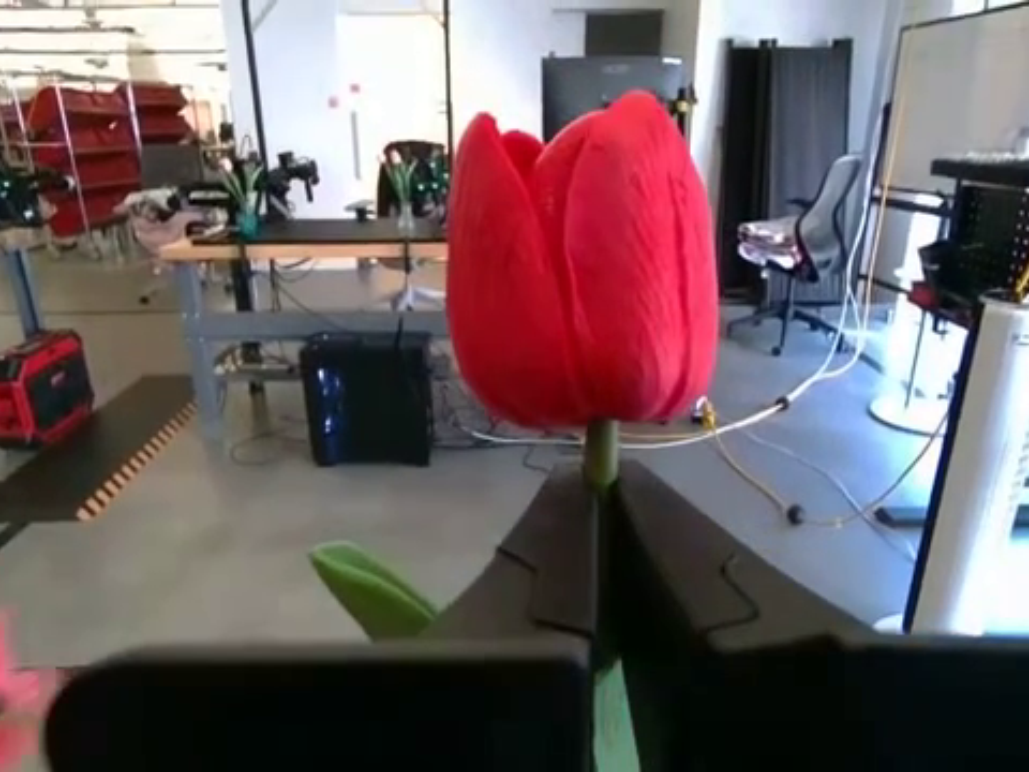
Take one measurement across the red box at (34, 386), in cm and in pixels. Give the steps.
Physical size ~ 46.2 cm
Opposite edges: (24, 342), (48, 444)
Apparent size = sqrt((48 - 24)**2 + (444 - 342)**2) = 105 px
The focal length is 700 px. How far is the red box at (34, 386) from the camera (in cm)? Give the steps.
Depth = focal length * physical size / apparent size = 700 * 46.2 / 105 = 308.0 cm
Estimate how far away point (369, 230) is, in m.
2.978
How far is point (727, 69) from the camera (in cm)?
454.4
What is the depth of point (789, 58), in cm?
440.7
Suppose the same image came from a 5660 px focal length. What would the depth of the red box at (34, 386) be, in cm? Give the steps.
Depth = focal length * physical size / apparent size = 5660 * 46.2 / 105 = 2490.4 cm
